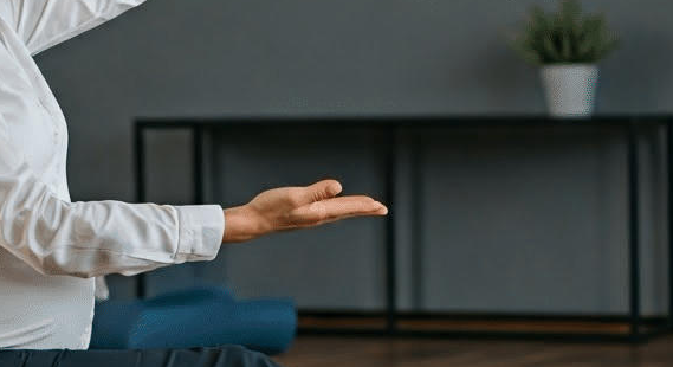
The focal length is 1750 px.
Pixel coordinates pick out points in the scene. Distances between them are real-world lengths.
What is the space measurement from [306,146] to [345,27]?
36 centimetres

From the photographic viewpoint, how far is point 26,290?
7.61 feet

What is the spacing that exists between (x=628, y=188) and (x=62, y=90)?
1707 mm

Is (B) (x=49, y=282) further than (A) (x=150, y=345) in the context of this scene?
No

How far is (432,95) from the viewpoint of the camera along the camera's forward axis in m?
5.04

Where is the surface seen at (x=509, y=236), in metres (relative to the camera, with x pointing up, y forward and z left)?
(-0.15, 4.98, -0.48)

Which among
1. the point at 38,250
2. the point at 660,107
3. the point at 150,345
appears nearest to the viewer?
the point at 38,250

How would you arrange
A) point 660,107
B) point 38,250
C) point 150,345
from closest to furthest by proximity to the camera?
1. point 38,250
2. point 150,345
3. point 660,107

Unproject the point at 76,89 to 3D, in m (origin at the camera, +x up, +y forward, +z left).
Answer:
(0.28, 5.27, 0.79)

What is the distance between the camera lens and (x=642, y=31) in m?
4.88

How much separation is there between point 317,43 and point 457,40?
0.41m

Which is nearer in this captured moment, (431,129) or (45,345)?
(45,345)

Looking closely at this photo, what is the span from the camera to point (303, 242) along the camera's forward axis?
5153mm

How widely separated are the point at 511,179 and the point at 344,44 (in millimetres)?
617

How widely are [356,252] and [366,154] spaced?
288 mm

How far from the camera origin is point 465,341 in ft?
15.3

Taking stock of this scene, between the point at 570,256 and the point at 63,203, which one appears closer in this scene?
the point at 63,203

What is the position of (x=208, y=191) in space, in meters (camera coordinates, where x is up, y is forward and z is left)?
(-0.02, 5.17, 0.38)

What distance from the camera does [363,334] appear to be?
15.9 ft

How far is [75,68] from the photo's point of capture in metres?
5.26

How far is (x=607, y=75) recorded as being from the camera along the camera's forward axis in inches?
193

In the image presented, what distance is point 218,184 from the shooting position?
5.17m

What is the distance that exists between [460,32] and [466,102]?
199 mm
